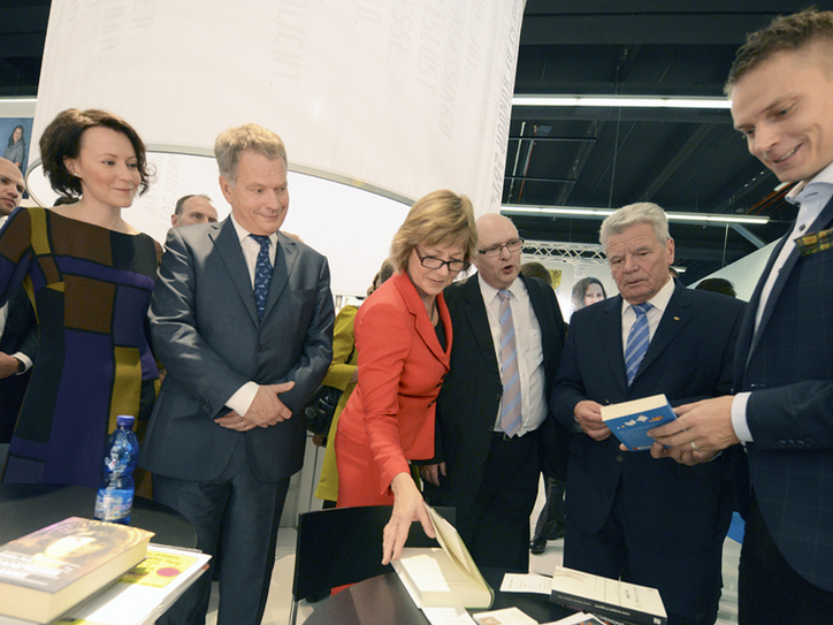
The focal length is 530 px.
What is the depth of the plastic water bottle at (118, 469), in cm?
124.1
